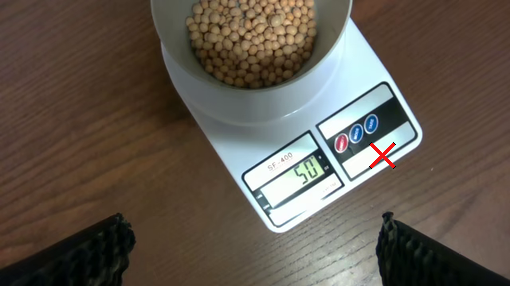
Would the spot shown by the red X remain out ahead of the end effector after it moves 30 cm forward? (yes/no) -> no
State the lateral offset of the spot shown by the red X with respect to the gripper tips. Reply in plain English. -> Just about 10 cm to the right.
